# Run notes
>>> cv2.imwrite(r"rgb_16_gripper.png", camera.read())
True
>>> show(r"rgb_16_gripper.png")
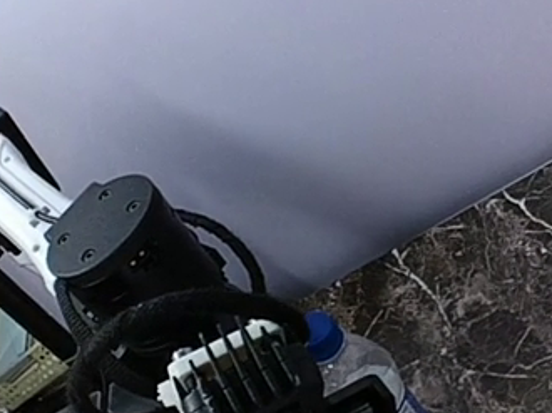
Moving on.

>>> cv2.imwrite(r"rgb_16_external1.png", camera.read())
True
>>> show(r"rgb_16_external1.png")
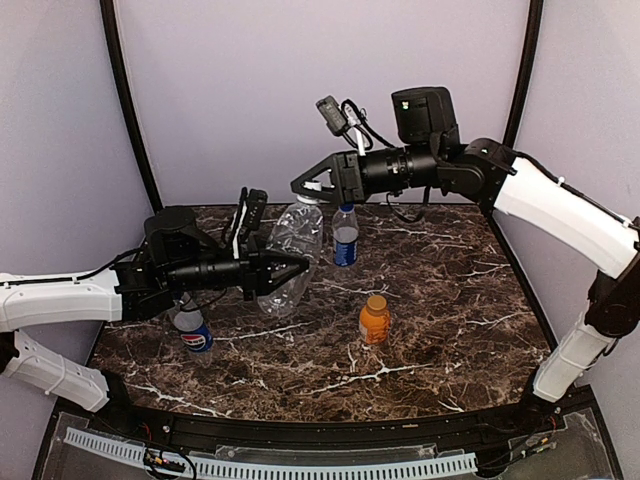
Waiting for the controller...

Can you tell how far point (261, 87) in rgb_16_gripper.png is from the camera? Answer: 25.1 inches from the camera.
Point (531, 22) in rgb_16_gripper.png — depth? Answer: Roughly 24.8 inches.
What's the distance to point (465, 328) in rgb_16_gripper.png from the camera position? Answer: I'd say 22.6 inches.
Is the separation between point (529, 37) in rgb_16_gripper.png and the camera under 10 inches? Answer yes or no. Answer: no
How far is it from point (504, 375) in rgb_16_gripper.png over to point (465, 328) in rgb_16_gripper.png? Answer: It's about 3.0 inches.
